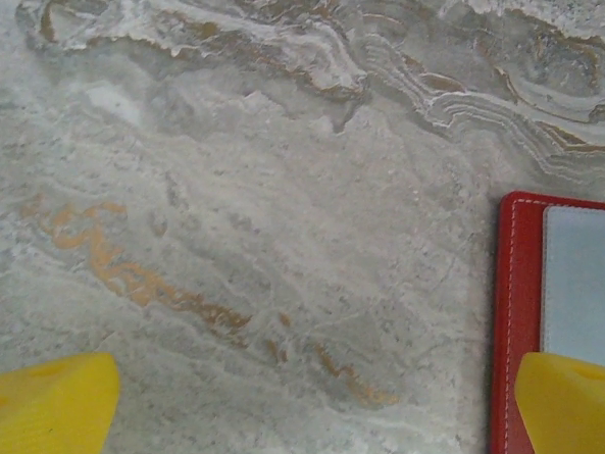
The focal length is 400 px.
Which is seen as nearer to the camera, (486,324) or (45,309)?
(45,309)

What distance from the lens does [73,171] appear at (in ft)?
0.381

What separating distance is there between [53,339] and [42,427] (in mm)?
48

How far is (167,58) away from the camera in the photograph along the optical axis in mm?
123

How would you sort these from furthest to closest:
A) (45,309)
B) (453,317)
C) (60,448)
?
(453,317) → (45,309) → (60,448)

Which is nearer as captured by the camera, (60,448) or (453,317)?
(60,448)

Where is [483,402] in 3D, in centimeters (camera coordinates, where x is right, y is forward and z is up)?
(6.0, 13.2, -5.9)

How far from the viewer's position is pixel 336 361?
125 mm

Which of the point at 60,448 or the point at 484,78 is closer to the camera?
the point at 60,448

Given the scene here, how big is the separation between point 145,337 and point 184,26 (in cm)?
9.5

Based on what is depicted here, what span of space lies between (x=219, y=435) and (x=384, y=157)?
10.0 cm

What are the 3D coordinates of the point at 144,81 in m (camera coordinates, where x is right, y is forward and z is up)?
(-0.048, 0.121, 0.044)

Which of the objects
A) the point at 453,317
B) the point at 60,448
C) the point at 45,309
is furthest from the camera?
the point at 453,317

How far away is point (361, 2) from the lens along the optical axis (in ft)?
0.444

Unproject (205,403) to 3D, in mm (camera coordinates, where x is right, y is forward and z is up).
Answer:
(-28, 117, -52)

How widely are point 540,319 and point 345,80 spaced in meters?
0.103

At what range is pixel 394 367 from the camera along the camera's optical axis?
0.419 ft

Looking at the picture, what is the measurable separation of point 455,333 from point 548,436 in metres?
0.052

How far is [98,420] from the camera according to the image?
3.44 inches

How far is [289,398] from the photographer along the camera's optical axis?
122 mm

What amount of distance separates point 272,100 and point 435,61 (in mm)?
60

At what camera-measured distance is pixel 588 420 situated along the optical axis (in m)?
0.069

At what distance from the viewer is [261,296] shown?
0.122m
